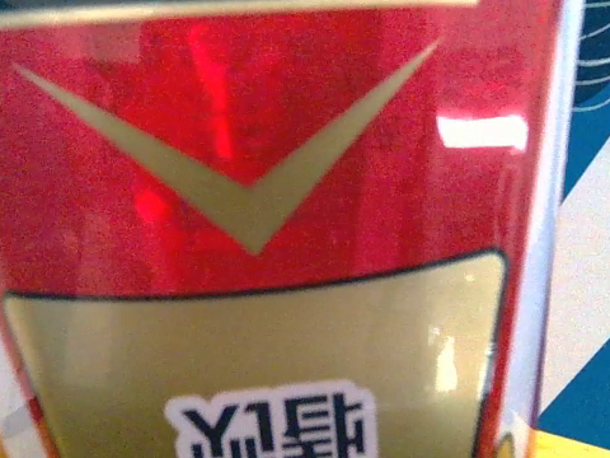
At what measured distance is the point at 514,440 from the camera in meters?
0.067

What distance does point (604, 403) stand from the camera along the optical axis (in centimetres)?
49.9

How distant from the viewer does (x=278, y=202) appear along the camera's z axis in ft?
0.180

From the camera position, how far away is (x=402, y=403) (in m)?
0.058

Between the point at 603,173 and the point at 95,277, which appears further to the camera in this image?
the point at 603,173

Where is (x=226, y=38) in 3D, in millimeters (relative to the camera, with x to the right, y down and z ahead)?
(-8, -20, 53)

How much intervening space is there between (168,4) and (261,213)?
0.076ft

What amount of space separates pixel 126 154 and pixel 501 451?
5.9cm

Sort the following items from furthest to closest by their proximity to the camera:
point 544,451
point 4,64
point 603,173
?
point 603,173 > point 544,451 > point 4,64

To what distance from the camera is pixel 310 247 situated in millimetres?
56

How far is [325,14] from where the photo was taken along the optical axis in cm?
5.4

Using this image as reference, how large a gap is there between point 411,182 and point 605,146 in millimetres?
519

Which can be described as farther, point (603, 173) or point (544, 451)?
point (603, 173)

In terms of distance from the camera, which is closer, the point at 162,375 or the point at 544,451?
the point at 162,375

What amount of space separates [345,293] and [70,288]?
0.030 meters

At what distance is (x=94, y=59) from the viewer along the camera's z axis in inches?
2.02

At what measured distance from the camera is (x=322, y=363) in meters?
0.056

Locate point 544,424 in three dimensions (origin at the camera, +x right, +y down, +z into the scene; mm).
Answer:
(258, 210, 536)

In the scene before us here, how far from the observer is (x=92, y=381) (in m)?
0.054

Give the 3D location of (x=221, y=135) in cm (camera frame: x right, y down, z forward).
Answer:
(-0.9, -1.0, 5.4)

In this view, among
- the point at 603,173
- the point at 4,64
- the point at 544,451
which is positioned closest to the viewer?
the point at 4,64

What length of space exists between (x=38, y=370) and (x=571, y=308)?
557 mm
